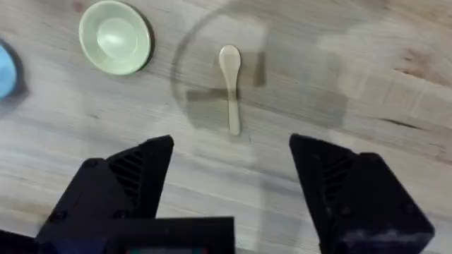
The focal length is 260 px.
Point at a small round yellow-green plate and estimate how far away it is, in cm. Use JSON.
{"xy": [114, 31], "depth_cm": 29.1}
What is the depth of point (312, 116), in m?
0.325
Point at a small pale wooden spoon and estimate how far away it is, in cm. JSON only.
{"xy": [229, 53], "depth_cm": 29.8}
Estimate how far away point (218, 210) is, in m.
0.384
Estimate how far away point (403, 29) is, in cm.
28.6
